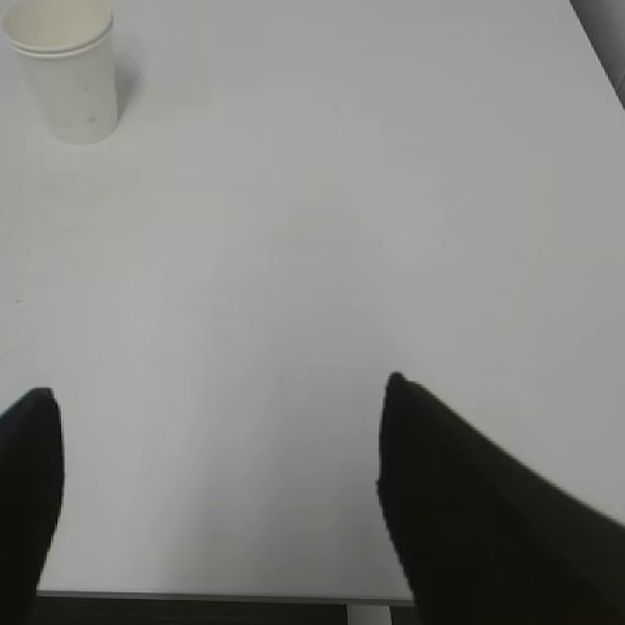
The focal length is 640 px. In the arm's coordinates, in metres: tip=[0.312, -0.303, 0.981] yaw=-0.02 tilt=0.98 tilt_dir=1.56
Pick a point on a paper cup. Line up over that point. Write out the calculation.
Paper cup: at (86, 91)
Going straight down, the gripper lands at: (221, 584)
Offset right in the picture ≈ -0.088 m
Offset up in the picture ≈ 0.305 m
Picture right, in the arm's axes = (cos(yaw), sin(yaw)) = (cos(-0.02), sin(-0.02)) = (1.000, -0.020)
Picture up, in the arm's axes = (-sin(yaw), cos(yaw)) = (0.020, 1.000)
Move = offset right × picture right + offset up × picture up = -0.088 × (1.000, -0.020) + 0.305 × (0.020, 1.000) = (-0.082, 0.307) m
Goal = tip + move = (0.312, -0.303) + (-0.082, 0.307) = (0.230, 0.004) m
Length of the move = √((-0.082)² + 0.307²) = 0.318 m
Lined up before moving (within 0.02 m)? 0.318 ≥ 0.02, so no
